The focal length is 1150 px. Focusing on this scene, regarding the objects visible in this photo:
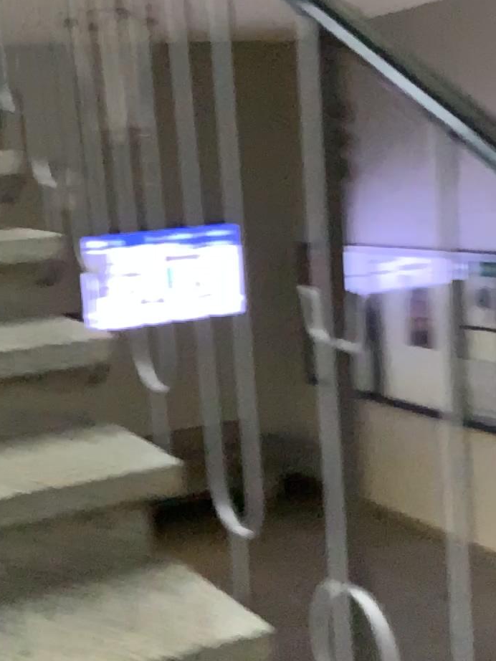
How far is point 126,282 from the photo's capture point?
179 centimetres

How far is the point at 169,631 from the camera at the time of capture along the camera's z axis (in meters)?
1.49

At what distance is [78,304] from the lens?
1.90m

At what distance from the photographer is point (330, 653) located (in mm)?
1353

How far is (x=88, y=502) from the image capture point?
66.3 inches

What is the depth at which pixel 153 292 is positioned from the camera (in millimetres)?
1746

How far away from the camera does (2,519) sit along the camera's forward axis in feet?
5.37

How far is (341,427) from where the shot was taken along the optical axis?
4.30 feet

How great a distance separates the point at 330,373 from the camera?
50.7 inches
